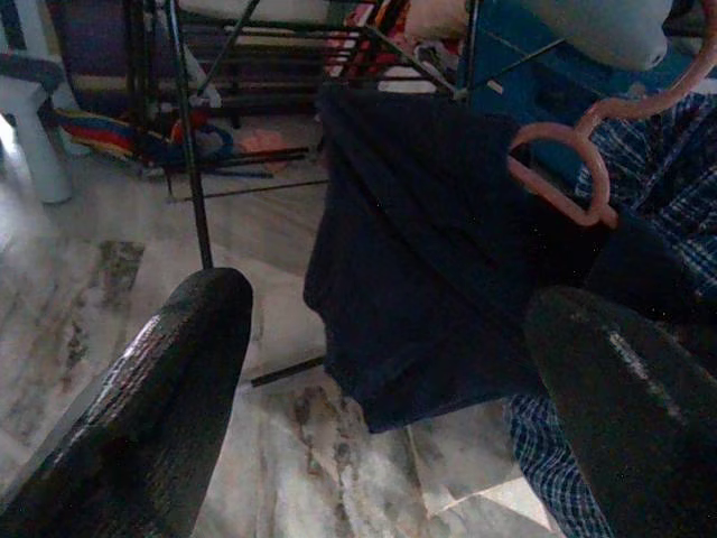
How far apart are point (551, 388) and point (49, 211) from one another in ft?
4.46

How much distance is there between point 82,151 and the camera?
4.268ft

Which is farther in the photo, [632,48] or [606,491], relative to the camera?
[632,48]

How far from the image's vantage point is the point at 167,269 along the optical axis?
43.23 inches

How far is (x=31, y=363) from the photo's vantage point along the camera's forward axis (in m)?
0.87

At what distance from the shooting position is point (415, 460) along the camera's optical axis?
0.90m

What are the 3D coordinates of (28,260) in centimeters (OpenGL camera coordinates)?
(-75.9, 1.7, -102.9)

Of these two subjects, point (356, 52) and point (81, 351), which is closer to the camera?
point (81, 351)

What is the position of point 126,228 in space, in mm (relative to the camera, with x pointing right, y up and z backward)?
(-606, 102, -1163)

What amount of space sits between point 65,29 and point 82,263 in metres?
0.66

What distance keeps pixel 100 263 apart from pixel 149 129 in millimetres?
374

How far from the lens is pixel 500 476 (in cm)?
91.3

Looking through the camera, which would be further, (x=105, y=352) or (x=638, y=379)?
(x=105, y=352)

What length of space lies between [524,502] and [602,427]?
96.0cm

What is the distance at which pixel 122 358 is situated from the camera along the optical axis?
6.6 centimetres

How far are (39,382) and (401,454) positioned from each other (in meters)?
0.70

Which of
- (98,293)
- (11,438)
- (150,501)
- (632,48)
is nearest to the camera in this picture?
(150,501)

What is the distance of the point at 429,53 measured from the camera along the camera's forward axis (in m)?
1.18

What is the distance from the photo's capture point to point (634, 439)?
0.222 feet

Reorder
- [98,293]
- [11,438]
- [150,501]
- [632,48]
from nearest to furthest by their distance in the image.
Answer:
[150,501] < [632,48] < [11,438] < [98,293]

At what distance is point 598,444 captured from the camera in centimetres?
7.5

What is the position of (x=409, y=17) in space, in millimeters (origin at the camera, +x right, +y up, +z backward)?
(128, 686, -1241)

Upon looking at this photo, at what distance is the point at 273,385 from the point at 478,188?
771 millimetres
